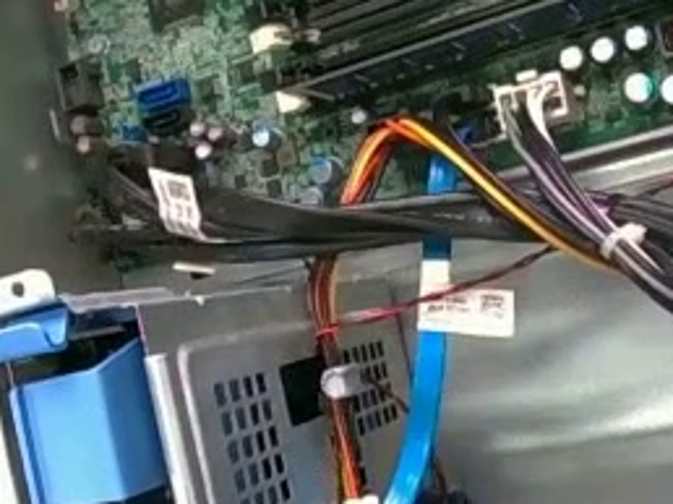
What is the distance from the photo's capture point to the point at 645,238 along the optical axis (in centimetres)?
24.3

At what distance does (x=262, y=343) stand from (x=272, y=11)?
11.9 cm

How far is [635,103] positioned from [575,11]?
0.100ft

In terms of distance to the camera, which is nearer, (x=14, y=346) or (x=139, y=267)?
(x=14, y=346)

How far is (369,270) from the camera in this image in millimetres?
325

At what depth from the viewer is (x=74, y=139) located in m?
0.36

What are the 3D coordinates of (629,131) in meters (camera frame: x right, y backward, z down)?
(0.082, -0.294, -0.033)

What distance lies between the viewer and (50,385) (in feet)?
0.67

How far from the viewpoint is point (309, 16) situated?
325 millimetres

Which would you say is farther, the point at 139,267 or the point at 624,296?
the point at 139,267

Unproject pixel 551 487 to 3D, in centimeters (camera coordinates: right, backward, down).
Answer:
(6.8, -32.4, 7.4)

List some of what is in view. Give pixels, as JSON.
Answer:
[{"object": "blue flat cable", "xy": [421, 471]}]

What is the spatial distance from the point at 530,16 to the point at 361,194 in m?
0.07

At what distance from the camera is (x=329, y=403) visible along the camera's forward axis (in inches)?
10.64

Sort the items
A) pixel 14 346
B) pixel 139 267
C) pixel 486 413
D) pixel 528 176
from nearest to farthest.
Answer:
pixel 14 346 → pixel 528 176 → pixel 486 413 → pixel 139 267

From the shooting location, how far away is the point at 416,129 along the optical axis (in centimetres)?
27.8

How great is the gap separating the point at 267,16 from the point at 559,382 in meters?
0.14

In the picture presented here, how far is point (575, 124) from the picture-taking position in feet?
0.98
